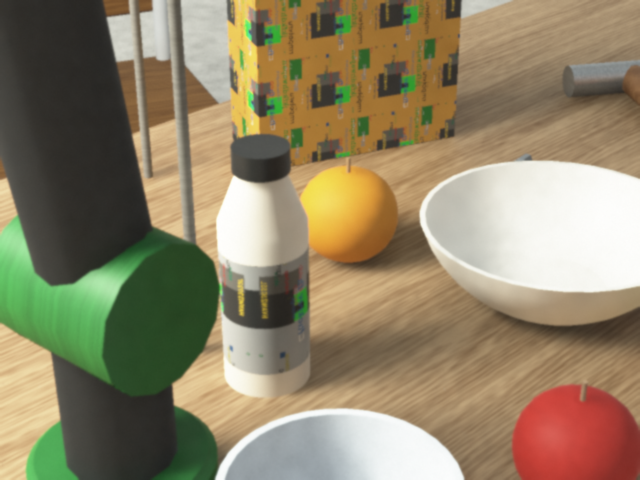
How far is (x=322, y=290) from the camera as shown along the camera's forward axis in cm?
73.3

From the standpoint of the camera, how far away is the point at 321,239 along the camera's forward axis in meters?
0.74

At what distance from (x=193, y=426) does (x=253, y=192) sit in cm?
11.8

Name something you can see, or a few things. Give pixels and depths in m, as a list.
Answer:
- bottle (264, 271): 0.599 m

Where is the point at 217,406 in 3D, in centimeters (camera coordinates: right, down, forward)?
(-5.4, 8.8, 63.1)

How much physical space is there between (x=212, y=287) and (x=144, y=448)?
7.9cm

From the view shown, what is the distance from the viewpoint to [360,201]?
2.389 ft

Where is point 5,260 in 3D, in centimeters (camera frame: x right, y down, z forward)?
(-13.0, 0.8, 49.1)

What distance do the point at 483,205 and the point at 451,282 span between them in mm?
61

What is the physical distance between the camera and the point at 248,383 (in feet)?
2.08

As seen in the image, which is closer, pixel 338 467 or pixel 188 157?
pixel 338 467

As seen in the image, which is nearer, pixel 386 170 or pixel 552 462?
pixel 552 462

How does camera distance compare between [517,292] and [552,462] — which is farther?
[517,292]

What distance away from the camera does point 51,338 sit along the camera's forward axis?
0.48 m

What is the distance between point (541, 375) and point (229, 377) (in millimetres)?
171

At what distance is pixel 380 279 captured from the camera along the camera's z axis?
0.74m

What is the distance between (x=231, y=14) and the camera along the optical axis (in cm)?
86.9

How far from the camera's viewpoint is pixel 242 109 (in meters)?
0.89
